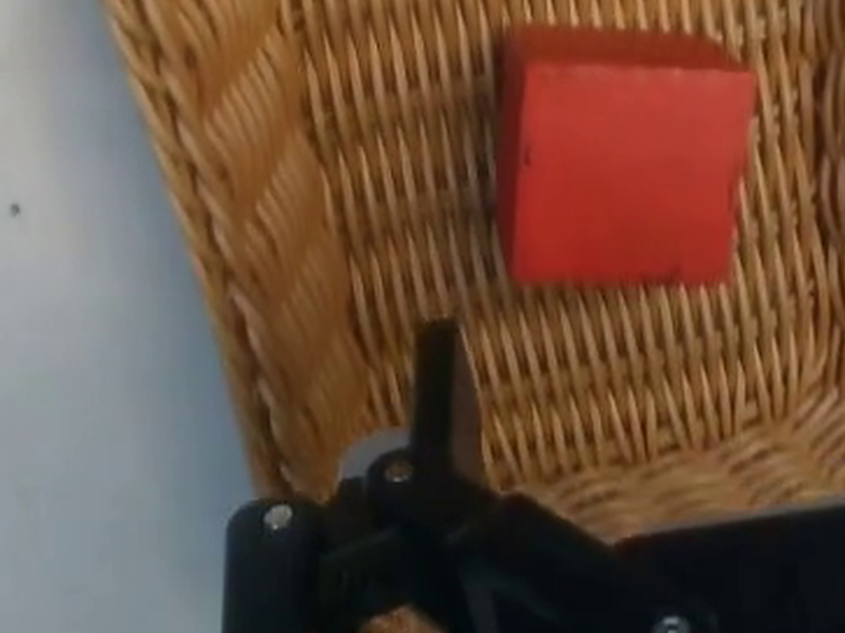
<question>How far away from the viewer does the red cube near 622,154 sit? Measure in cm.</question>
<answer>About 32.0 cm.</answer>
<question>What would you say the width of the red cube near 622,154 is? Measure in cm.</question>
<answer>5.7 cm wide.</answer>
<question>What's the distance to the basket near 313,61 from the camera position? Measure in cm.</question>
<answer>About 35.1 cm.</answer>
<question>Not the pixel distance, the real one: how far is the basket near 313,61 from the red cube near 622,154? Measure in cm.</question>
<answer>That's roughly 8.6 cm.</answer>
